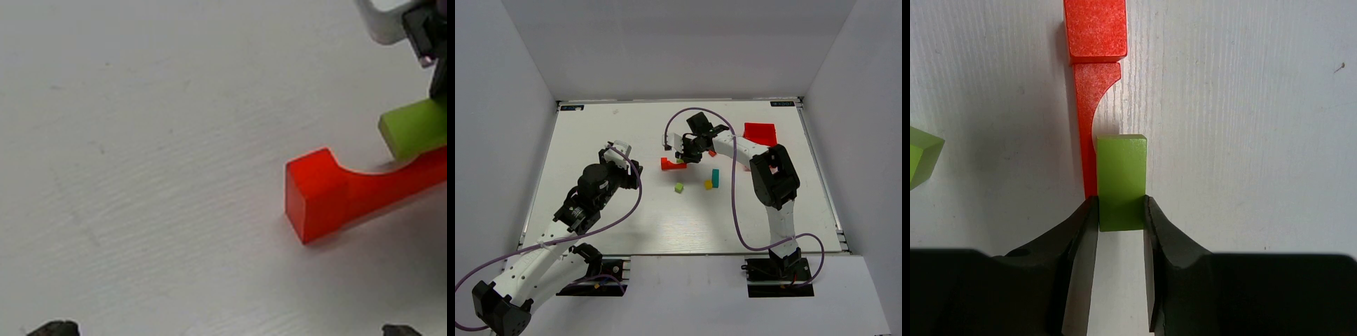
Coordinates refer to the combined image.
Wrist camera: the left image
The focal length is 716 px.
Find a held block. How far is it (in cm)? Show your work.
Location: (420, 124)
Opposite edges: (419, 102), (435, 149)
Apparent span = √((435 - 419)² + (149 - 102)²) = 50 px
Physical span ≈ 2.6 cm
Distance from the camera = focal length × physical span / apparent span = 716 × 2.6 / 50 = 37.2 cm
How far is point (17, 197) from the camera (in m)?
0.422
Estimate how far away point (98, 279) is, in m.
0.398
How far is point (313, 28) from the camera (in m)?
0.471
